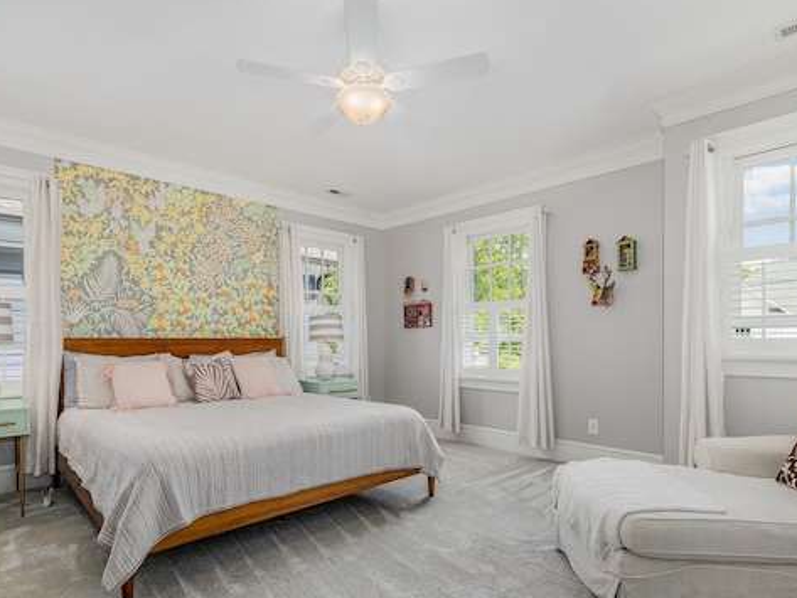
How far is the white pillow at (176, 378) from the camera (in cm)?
385.0
